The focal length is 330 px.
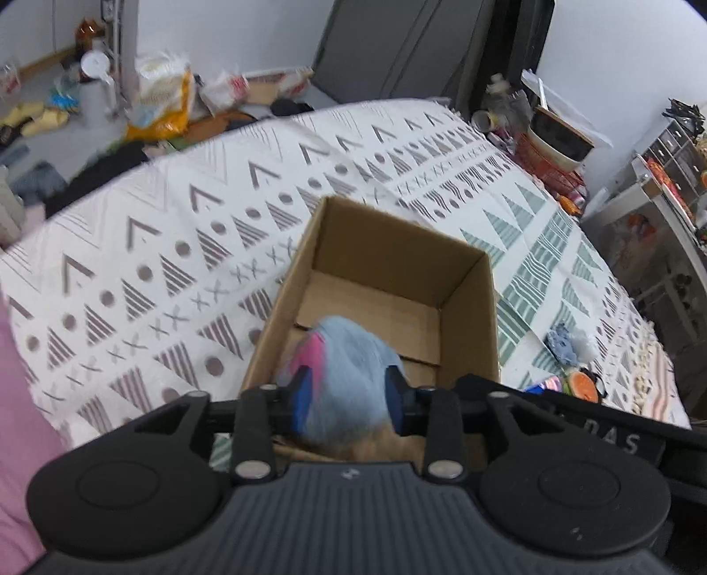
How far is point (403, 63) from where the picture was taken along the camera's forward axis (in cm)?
110.1

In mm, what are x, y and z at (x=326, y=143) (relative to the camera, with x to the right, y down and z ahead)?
(-33, -213, 429)

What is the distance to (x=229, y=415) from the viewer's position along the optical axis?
0.088m

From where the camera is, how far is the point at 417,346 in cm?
30.8

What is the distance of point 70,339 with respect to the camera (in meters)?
0.212

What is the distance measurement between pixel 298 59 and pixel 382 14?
0.472 meters

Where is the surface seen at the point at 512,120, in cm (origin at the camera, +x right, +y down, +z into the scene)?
(43.5, -46.6, 71.2)

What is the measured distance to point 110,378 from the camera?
0.207 meters

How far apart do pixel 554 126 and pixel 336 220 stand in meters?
0.589

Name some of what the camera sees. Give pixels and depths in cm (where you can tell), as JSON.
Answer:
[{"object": "patterned cloth", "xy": [177, 248], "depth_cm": 29.2}, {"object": "open box", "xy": [469, 283], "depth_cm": 28.6}, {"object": "blue plush", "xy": [349, 376]}]

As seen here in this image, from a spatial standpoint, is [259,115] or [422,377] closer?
[422,377]

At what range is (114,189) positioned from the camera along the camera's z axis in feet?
0.961

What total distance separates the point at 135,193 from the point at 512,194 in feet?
1.957

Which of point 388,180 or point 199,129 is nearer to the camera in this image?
point 388,180

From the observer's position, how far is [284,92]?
4.077 feet

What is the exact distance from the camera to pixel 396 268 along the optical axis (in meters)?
0.308

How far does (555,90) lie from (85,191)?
144.3 cm

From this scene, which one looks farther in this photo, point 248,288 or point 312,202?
point 312,202
